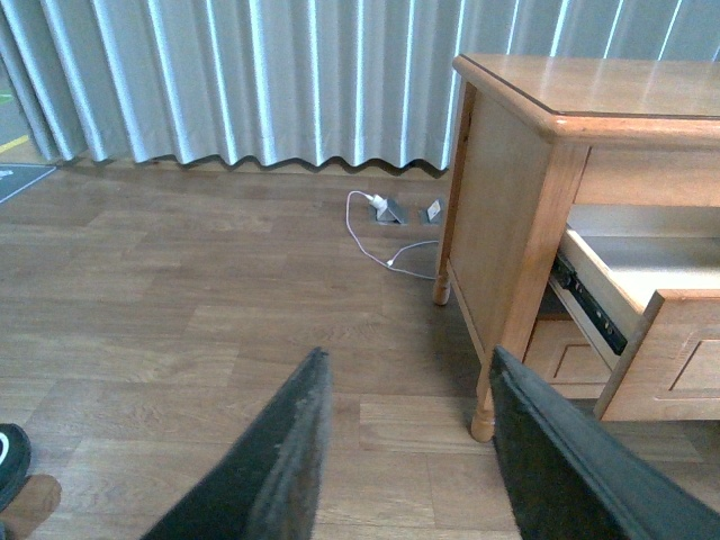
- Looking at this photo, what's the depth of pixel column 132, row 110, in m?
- 1.521m, roughly.
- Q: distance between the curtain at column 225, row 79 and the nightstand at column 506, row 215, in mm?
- About 1240mm apart.
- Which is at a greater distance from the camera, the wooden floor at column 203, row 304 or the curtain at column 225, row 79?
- The curtain, by depth.
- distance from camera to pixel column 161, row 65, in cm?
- I'd say 141.7cm.
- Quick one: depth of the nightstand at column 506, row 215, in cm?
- Around 55.1cm.
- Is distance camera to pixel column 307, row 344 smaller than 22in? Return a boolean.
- False
